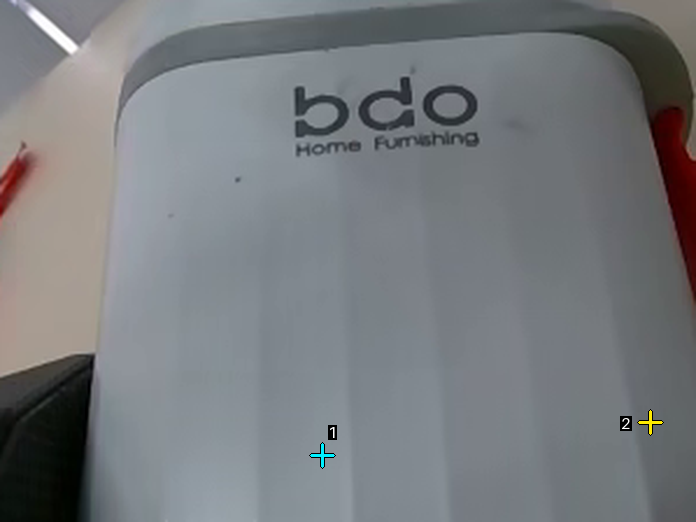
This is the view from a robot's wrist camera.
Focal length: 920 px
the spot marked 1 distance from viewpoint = 7.5 centimetres.
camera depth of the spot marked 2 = 7.7 centimetres.
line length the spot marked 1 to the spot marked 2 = 2.8 centimetres.
